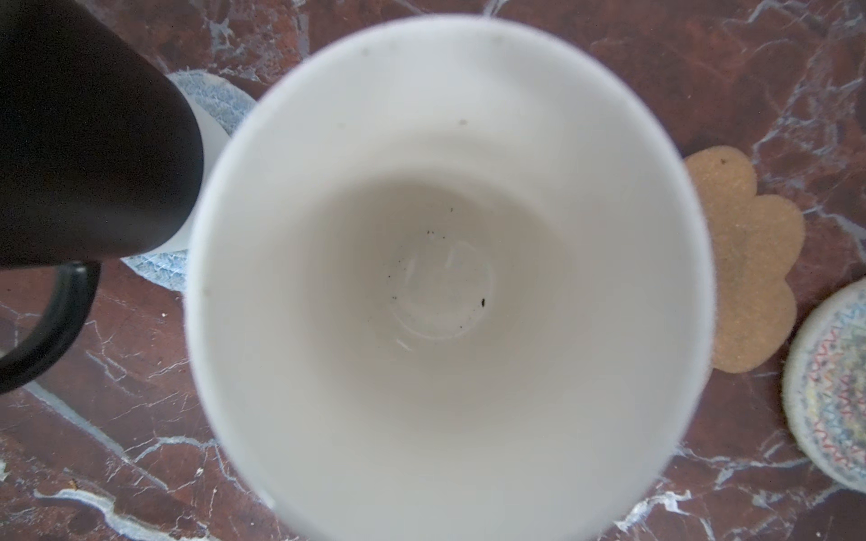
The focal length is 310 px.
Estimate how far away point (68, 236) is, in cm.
8.7
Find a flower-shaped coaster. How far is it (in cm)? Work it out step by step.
Location: (750, 262)
Edges: (739, 150), (767, 360)
Span in the image = √((767 - 739)² + (360 - 150)²) = 212 px
True span ≈ 9.9 cm
Distance = focal length × true span / span in the image = 310 × 9.9 / 212 = 14.5 cm
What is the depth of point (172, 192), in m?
0.112
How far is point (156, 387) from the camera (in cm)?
17.0
